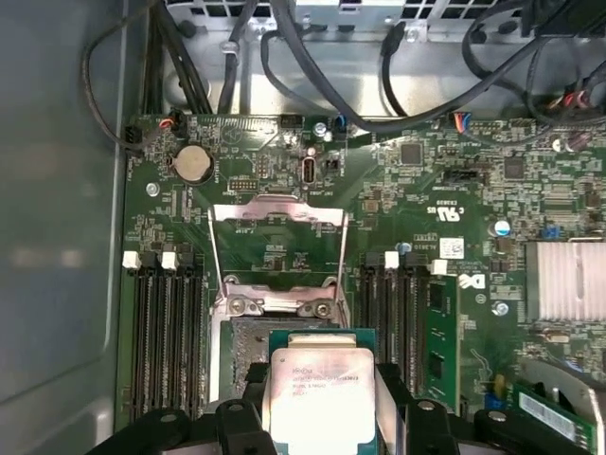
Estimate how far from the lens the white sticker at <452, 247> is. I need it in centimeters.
20.8 cm.
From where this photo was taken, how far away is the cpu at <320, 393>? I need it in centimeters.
15.4 cm.
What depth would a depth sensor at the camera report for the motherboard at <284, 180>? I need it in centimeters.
21.2 cm.
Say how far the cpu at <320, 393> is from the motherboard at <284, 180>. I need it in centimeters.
11.3 cm.
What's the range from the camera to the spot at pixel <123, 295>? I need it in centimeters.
20.7 cm.
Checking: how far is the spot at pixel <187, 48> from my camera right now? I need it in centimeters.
23.6 cm.
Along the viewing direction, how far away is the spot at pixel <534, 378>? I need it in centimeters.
17.0 cm.
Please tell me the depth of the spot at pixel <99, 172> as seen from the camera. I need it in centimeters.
19.3 cm.
